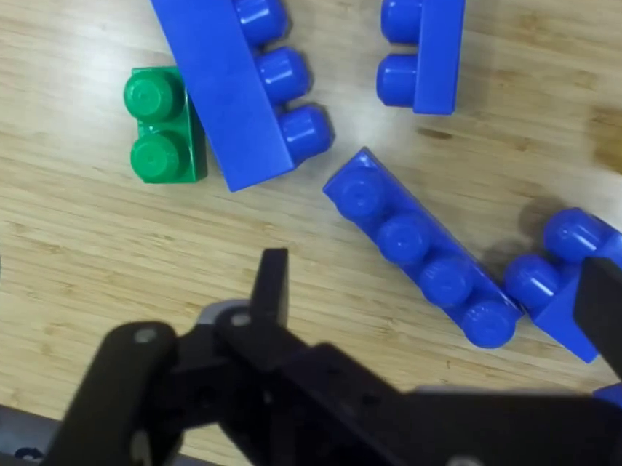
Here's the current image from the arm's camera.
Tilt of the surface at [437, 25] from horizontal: 4 deg
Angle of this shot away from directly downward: 17 deg
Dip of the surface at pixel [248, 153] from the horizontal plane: 1 deg
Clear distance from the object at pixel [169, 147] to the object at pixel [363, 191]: 6.9 cm
